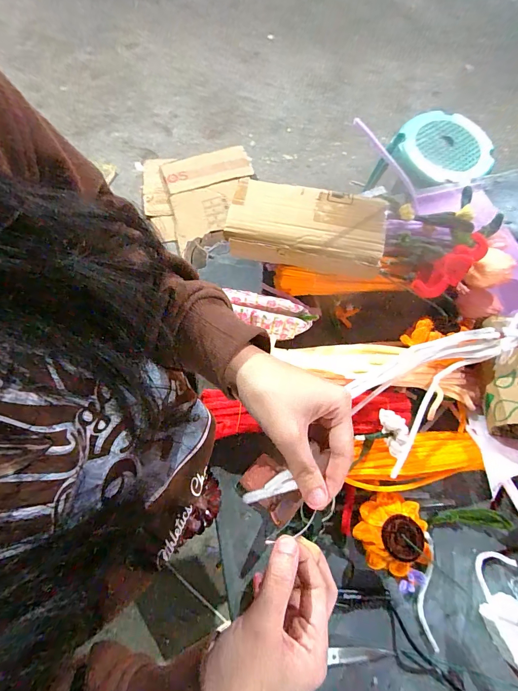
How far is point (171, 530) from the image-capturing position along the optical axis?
340 mm

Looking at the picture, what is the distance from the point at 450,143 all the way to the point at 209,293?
1.209 m

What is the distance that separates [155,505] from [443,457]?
0.373 metres

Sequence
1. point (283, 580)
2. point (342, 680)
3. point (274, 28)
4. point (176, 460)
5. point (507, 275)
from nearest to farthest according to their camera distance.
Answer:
point (283, 580) < point (176, 460) < point (342, 680) < point (507, 275) < point (274, 28)

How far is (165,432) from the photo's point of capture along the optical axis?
1.018ft

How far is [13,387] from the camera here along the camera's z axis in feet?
0.526

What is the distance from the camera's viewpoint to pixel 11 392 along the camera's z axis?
0.160m

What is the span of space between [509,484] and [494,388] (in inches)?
4.76

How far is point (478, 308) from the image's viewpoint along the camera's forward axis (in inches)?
20.02

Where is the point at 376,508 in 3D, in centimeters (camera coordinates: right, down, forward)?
(15.9, 22.1, 46.0)

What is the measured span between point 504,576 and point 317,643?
395 millimetres

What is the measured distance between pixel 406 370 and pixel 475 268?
0.182 meters

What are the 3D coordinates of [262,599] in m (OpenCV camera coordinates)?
(0.002, 0.157, 0.210)

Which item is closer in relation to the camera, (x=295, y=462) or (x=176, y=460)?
(x=295, y=462)

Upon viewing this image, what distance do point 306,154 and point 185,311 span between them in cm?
167.3

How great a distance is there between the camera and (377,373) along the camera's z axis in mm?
470

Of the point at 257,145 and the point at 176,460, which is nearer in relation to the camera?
the point at 176,460

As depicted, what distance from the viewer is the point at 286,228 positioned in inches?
18.87

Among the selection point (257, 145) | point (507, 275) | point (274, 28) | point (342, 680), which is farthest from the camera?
point (274, 28)

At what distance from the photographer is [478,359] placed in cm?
45.5

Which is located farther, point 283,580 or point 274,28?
point 274,28

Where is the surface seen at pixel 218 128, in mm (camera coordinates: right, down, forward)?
(-197, -1047, 1642)

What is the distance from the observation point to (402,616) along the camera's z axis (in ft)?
1.455
